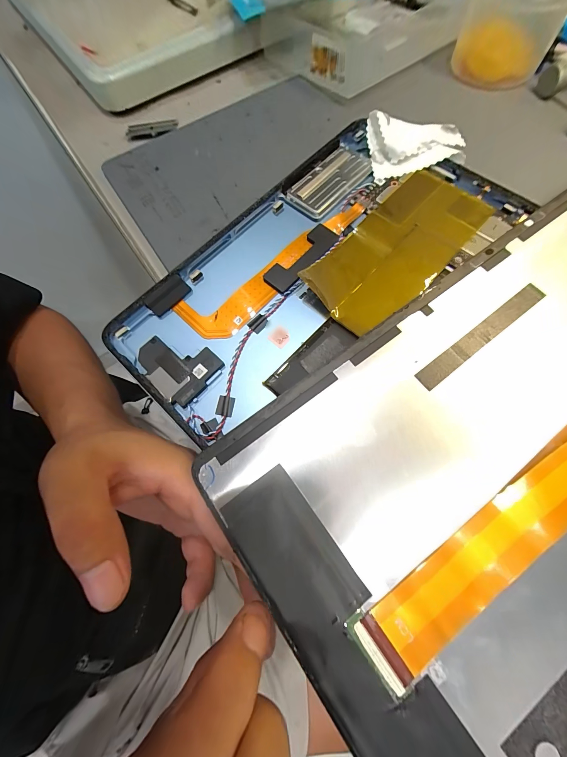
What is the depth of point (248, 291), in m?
0.16
